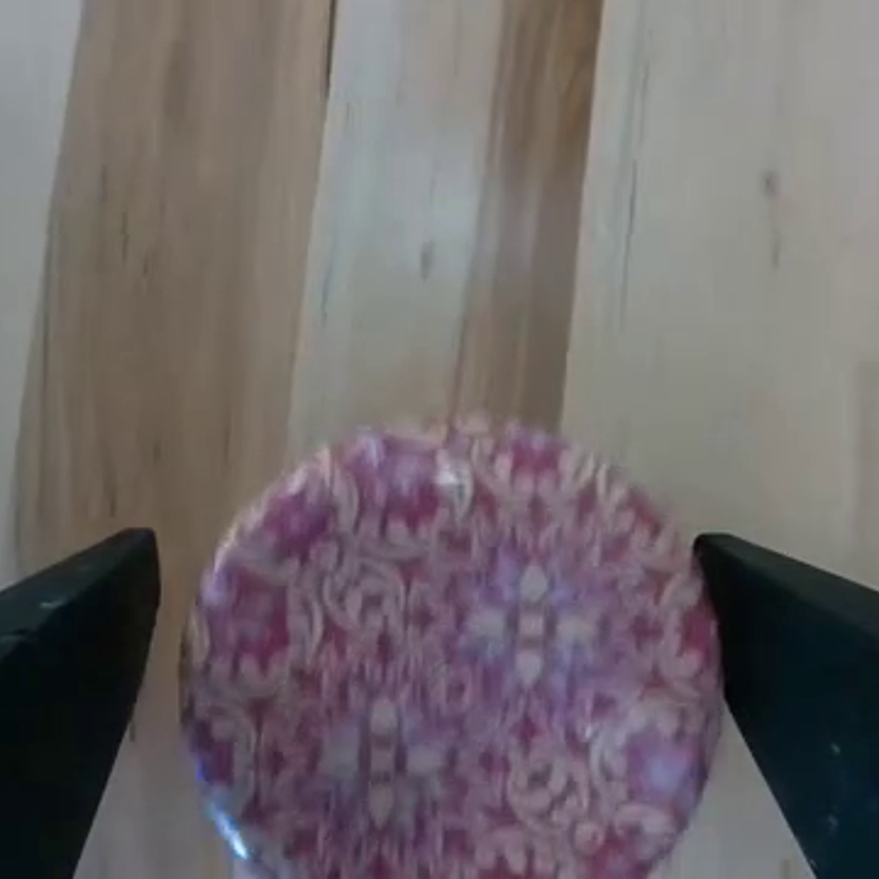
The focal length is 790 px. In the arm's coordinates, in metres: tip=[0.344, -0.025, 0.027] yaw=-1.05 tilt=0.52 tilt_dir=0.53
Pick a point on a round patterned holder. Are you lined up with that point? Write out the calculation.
Round patterned holder: pixel (452, 650)
Going straight down, the gripper lands at: (430, 584)
Offset right in the picture ≈ 0.001 m
Offset up in the picture ≈ -0.008 m
Picture right, in the arm's axes = (cos(yaw), sin(yaw)) = (cos(-1.05), sin(-1.05)) = (0.498, -0.867)
Picture up, in the arm's axes = (-sin(yaw), cos(yaw)) = (0.867, 0.498)
Move = offset right · picture right + offset up · picture up = 0.001 · (0.498, -0.867) + (-0.008) · (0.867, 0.498) = (-0.006, -0.005) m
New position = tip + move = (0.344, -0.025) + (-0.006, -0.005) = (0.338, -0.030) m
Distance to move = √((-0.006)² + (-0.005)²) = 0.008 m
Lined up (within 0.02 m)? 0.008 < 0.02, so yes
